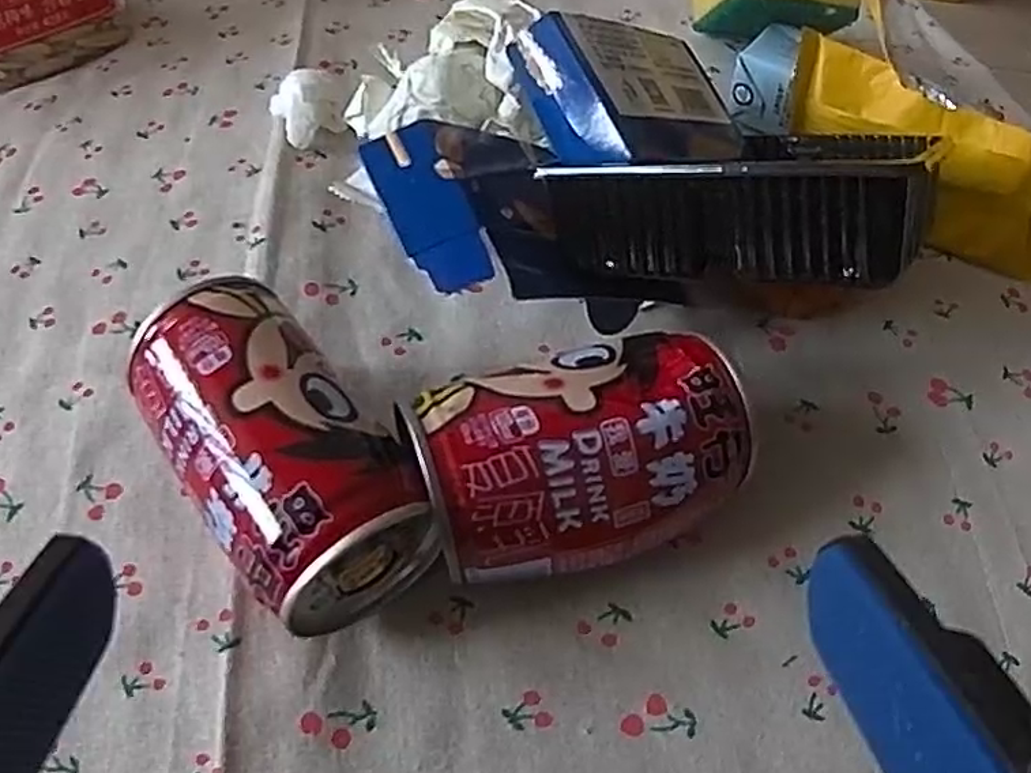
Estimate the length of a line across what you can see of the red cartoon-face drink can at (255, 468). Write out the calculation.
Physical span ≈ 4.5 cm
Edges: (201, 508), (352, 397)
Apparent span = √((352 - 201)² + (508 - 397)²) = 187 px
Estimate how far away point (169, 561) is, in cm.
21.4
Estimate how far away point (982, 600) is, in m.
0.198
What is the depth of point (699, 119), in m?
0.274
